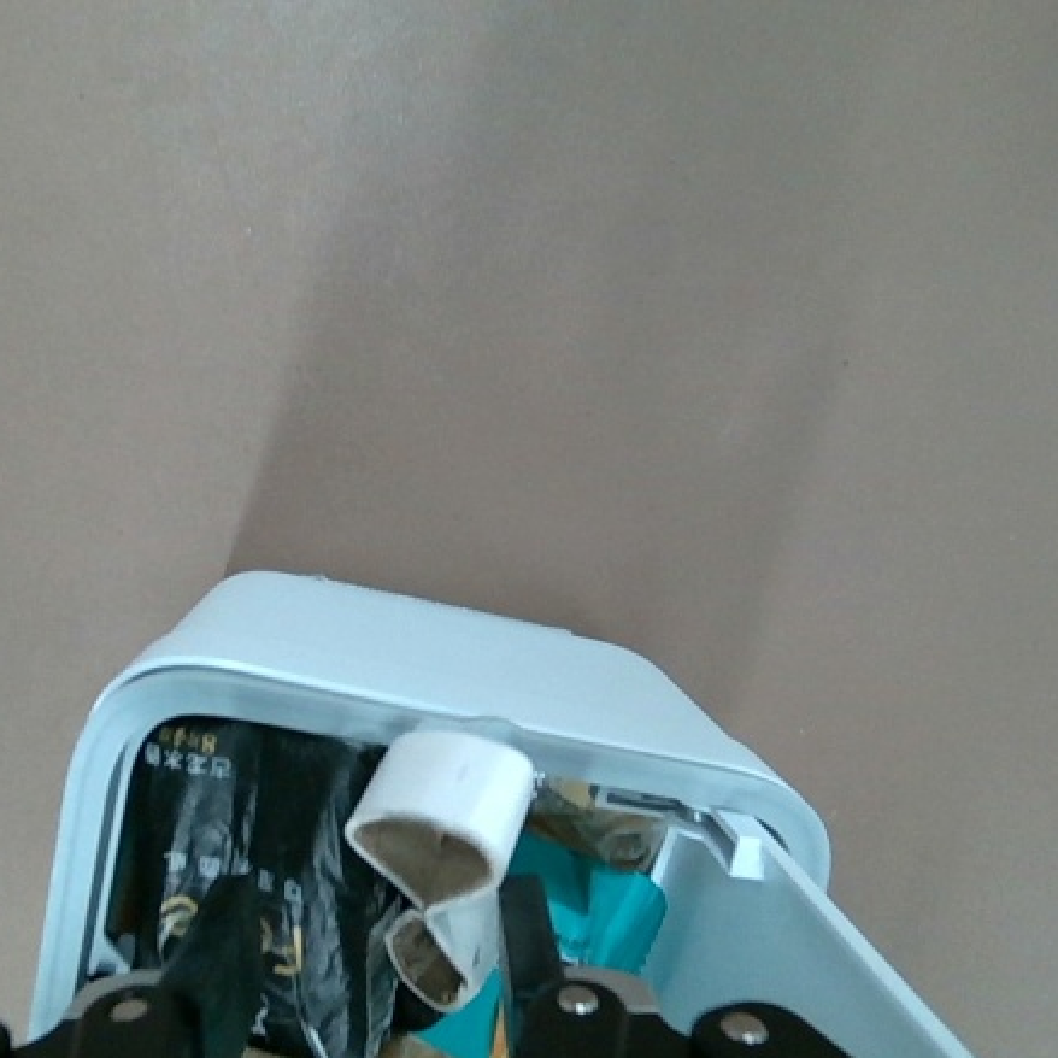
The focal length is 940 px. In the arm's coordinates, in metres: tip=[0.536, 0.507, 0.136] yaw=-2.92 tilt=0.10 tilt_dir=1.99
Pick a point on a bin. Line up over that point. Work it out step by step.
Bin: at (386, 637)
Spot straight below the gripper: (377, 893)
Offset right in the picture ≈ 0.000 m
Offset up in the picture ≈ 0.034 m
Picture right, in the arm's axes = (cos(yaw), sin(yaw)) = (cos(-2.92), sin(-2.92)) = (-0.976, -0.220)
Picture up, in the arm's axes = (-sin(yaw), cos(yaw)) = (0.220, -0.976)
Move = offset right × picture right + offset up × picture up = 0.000 × (-0.976, -0.220) + 0.034 × (0.220, -0.976) = (0.007, -0.033) m
Target = tip + move = (0.536, 0.507) + (0.007, -0.033) = (0.543, 0.474) m
Length of the move = √(0.007² + (-0.033)²) = 0.034 m
Already lined up (within 0.02 m)? 0.034 ≥ 0.02, so no
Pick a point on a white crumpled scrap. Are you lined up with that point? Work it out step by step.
White crumpled scrap: at (444, 823)
Spot straight below the gripper: (377, 893)
Offset right in the picture ≈ 0.011 m
Offset up in the picture ≈ 0.023 m
Picture right, in the arm's axes = (cos(yaw), sin(yaw)) = (cos(-2.92), sin(-2.92)) = (-0.976, -0.220)
Picture up, in the arm's axes = (-sin(yaw), cos(yaw)) = (0.220, -0.976)
Move = offset right × picture right + offset up × picture up = 0.011 × (-0.976, -0.220) + 0.023 × (0.220, -0.976) = (-0.006, -0.025) m
Target = tip + move = (0.536, 0.507) + (-0.006, -0.025) = (0.530, 0.482) m
Length of the move = √((-0.006)² + (-0.025)²) = 0.026 m
Lined up (within 0.02 m)? 0.026 ≥ 0.02, so no
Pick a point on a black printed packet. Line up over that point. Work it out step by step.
Black printed packet: at (251, 854)
Spot straight below the gripper: (377, 893)
Offset right in the picture ≈ -0.023 m
Offset up in the picture ≈ 0.008 m
Picture right, in the arm's axes = (cos(yaw), sin(yaw)) = (cos(-2.92), sin(-2.92)) = (-0.976, -0.220)
Picture up, in the arm's axes = (-sin(yaw), cos(yaw)) = (0.220, -0.976)
Move = offset right × picture right + offset up × picture up = -0.023 × (-0.976, -0.220) + 0.008 × (0.220, -0.976) = (0.024, -0.003) m
Target = tip + move = (0.536, 0.507) + (0.024, -0.003) = (0.560, 0.504) m
Length of the move = √(0.024² + (-0.003)²) = 0.024 m
Already lined up (within 0.02 m)? 0.024 ≥ 0.02, so no
